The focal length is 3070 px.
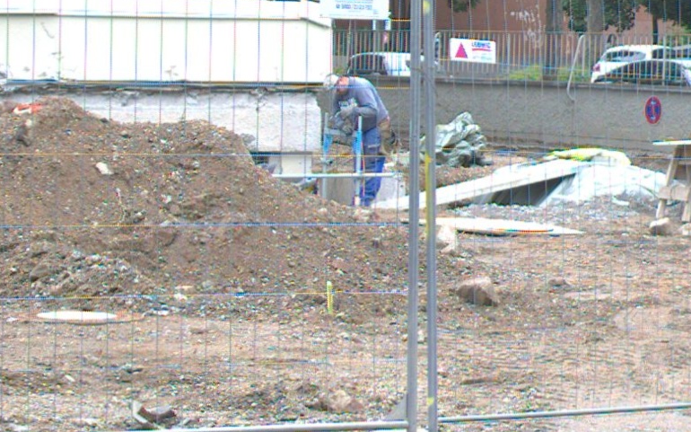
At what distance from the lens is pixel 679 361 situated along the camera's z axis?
1616 centimetres

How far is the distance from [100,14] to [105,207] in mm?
11744

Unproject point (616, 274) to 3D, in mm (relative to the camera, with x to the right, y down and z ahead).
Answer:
(2005, 428, 22730)

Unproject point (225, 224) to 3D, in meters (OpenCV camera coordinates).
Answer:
(-0.82, 0.06, 21.00)

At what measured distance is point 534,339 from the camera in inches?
689

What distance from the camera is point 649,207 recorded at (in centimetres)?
3029

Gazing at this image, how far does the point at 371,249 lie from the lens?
70.2 feet

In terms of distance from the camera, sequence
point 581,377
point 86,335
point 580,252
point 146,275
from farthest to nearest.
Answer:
point 580,252
point 146,275
point 86,335
point 581,377

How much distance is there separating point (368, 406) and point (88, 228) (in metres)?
6.73

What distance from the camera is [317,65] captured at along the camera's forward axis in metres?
33.6

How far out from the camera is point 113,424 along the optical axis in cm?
1312

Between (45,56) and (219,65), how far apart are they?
6.59 ft

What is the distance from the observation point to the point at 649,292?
21.1m

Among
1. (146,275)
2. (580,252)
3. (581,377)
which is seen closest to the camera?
(581,377)

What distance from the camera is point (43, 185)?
20.7 meters

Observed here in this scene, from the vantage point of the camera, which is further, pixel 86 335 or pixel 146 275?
pixel 146 275

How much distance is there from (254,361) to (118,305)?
2845 millimetres

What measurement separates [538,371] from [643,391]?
3.99 ft

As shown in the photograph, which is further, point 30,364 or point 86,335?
point 86,335

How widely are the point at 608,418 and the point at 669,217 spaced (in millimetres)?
16556

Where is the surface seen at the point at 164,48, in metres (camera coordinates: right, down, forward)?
(-1.92, -1.77, 32.74)

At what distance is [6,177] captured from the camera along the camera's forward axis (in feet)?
67.6
